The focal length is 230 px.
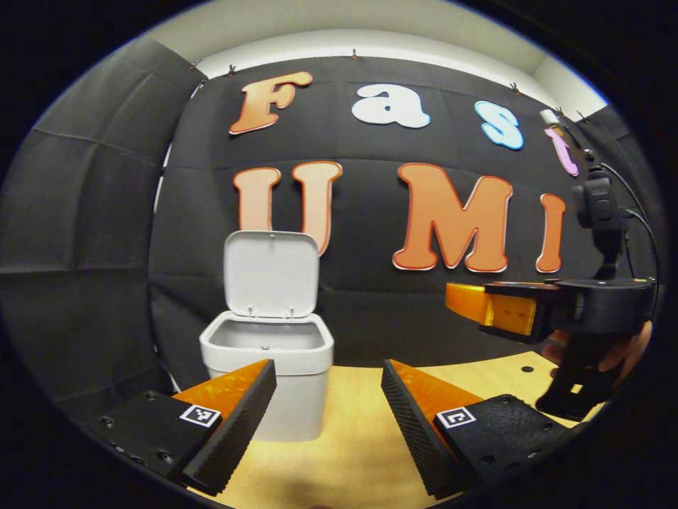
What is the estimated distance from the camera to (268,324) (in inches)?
19.52

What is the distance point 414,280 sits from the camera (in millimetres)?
612

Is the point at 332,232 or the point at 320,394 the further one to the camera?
the point at 332,232

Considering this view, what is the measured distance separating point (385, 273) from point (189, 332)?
0.72 meters

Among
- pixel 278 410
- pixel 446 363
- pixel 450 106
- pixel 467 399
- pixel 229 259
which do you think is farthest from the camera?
pixel 446 363

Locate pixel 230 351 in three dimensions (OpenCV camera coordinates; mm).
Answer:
(-164, 168, 286)

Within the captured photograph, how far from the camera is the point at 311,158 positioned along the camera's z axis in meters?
0.61

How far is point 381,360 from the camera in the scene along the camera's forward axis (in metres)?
0.70

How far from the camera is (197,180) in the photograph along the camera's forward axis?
2.092ft

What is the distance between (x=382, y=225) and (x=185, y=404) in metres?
0.59

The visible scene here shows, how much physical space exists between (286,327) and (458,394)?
48.2 centimetres

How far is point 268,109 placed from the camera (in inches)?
24.96

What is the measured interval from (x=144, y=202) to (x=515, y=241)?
1.22m

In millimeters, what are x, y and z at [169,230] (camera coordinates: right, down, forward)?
(-576, -98, 612)

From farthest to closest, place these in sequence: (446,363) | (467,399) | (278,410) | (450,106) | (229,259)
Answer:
(446,363) → (450,106) → (229,259) → (278,410) → (467,399)

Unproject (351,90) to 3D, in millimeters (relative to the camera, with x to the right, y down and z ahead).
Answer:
(52, -649, 595)

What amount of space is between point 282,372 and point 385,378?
243 mm

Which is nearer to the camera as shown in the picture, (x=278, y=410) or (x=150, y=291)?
(x=278, y=410)

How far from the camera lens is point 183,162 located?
616mm

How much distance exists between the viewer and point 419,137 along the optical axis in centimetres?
57.1

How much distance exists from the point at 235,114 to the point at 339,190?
571 mm

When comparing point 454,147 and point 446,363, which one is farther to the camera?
point 446,363

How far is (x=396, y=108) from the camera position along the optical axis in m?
0.57
